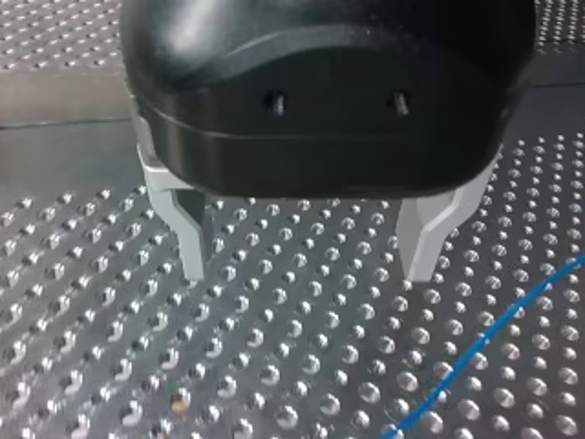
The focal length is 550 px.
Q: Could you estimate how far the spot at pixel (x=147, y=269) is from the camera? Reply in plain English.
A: It's 272 mm away.
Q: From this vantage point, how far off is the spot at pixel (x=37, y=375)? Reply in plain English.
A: 222 mm.
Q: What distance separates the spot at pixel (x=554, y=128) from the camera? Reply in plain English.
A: I'd say 445 mm.
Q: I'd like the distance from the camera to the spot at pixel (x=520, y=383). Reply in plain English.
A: Roughly 264 mm.
